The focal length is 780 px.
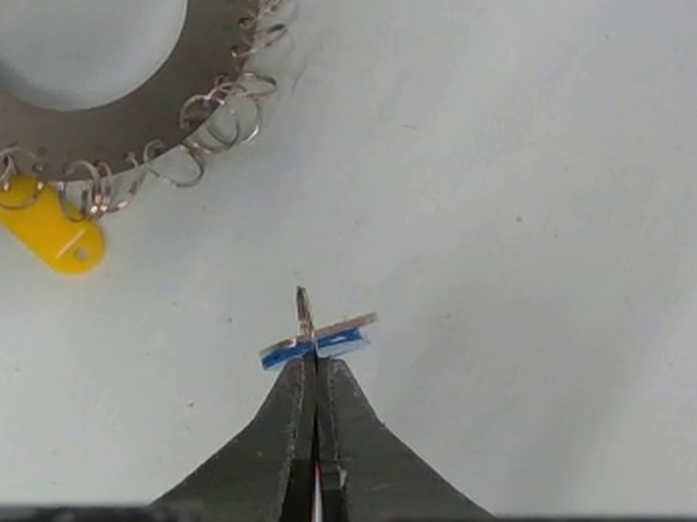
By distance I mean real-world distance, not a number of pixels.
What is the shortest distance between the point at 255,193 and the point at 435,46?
8.6cm

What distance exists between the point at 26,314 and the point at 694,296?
23.9 cm

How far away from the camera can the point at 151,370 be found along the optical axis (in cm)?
27.6

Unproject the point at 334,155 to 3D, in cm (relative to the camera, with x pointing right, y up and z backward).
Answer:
(-0.5, 3.8, -28.6)

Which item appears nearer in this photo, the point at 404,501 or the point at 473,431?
the point at 404,501

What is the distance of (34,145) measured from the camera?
0.928 ft

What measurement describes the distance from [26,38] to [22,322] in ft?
0.357

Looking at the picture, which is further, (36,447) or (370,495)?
(36,447)

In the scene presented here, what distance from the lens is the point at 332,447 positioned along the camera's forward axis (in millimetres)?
98

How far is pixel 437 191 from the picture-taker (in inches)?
11.13

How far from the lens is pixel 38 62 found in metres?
0.294

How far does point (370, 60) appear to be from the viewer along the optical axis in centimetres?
29.1

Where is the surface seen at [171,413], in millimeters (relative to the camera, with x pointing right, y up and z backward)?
(-63, -55, -273)

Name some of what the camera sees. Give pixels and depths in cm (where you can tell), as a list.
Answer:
- keyring [219, 6]
- blue key [320, 336]
- yellow key [52, 231]: 28.0 cm

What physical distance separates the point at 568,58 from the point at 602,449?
0.462 ft

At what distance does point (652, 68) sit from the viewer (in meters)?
0.287

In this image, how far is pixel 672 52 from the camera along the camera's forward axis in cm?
28.8

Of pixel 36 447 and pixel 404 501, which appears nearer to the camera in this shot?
pixel 404 501
